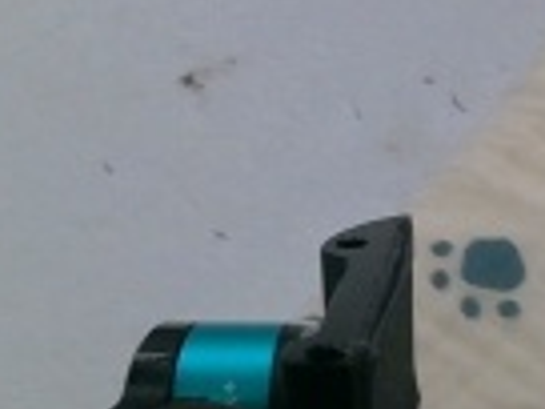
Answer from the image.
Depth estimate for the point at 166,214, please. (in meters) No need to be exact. 0.18 meters
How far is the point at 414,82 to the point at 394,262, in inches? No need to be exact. 4 inches
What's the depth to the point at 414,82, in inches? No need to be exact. 7 inches
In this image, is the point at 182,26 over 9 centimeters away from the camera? Yes
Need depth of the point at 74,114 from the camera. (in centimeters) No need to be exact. 20 centimeters
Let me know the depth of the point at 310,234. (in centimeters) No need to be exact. 17 centimeters
